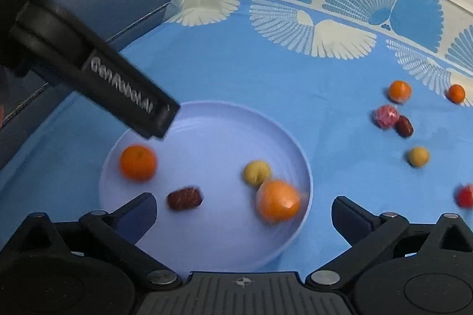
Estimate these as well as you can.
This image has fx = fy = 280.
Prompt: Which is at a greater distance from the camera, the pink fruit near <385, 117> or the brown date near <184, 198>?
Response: the pink fruit

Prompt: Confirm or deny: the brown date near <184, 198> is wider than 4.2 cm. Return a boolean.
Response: false

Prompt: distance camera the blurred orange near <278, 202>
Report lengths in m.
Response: ~0.224 m

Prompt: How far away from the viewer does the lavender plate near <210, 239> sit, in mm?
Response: ~223 mm

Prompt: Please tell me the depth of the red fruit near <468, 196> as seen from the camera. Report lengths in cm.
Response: ~24.4 cm

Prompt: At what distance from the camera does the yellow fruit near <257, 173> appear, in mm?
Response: ~255 mm

